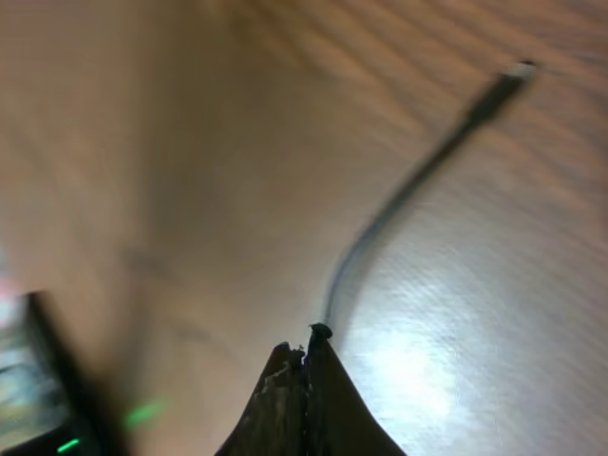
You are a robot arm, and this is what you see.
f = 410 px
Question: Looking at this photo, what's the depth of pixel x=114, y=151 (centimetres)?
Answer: 36.5

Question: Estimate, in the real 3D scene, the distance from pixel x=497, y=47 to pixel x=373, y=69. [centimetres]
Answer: 5.8

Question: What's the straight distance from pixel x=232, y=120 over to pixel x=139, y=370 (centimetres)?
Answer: 23.7

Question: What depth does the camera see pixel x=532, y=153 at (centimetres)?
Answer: 16.8

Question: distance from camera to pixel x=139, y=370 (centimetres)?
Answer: 35.8

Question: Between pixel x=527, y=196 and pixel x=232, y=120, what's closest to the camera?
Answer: pixel x=527, y=196

